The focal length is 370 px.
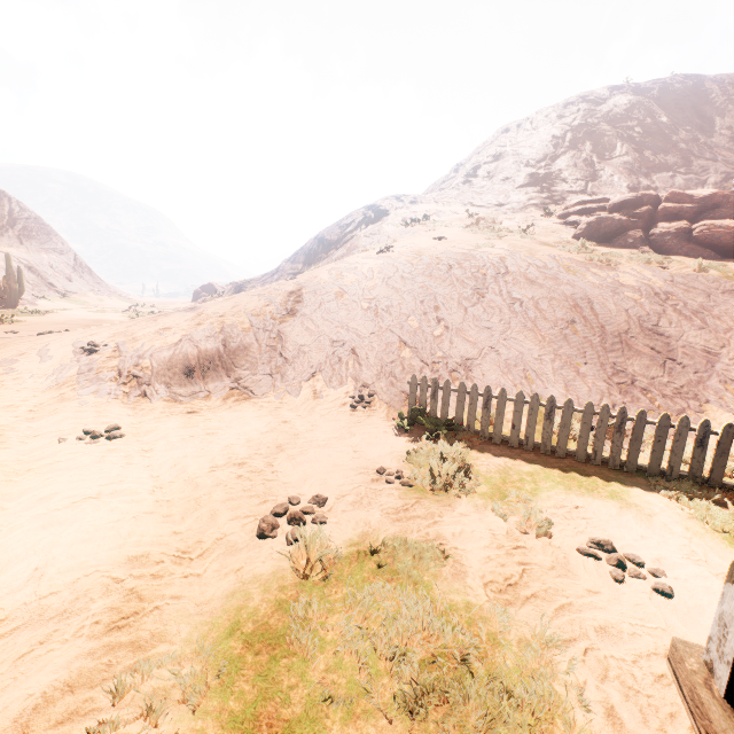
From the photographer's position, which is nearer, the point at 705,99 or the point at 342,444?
the point at 342,444

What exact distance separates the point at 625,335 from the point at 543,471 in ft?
19.8

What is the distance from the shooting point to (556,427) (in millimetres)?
7180

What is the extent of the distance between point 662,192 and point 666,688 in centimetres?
3279

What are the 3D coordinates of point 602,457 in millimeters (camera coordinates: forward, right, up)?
(5965, 3831, -1463)

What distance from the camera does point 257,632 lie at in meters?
2.66

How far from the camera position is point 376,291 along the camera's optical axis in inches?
453

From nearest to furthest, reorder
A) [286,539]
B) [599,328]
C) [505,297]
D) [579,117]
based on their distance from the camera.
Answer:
[286,539] → [599,328] → [505,297] → [579,117]

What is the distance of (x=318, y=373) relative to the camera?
8.81m

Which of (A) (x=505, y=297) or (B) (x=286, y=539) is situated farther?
(A) (x=505, y=297)

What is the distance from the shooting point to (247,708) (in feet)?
7.11

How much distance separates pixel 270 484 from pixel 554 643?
339cm

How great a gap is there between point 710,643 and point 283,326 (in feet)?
31.5

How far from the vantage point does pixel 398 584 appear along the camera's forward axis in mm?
3135

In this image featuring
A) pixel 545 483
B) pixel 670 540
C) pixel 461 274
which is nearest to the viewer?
pixel 670 540

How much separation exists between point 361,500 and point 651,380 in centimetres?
790

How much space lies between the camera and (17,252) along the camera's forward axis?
124 ft

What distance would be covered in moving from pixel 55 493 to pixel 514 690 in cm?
499

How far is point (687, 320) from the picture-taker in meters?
9.58

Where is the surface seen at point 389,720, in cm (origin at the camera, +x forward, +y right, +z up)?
(210, 13, -203)

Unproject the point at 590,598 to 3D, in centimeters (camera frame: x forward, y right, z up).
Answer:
(317, 193, -200)

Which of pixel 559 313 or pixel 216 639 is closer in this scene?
pixel 216 639

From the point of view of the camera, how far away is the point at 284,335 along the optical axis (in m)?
9.79
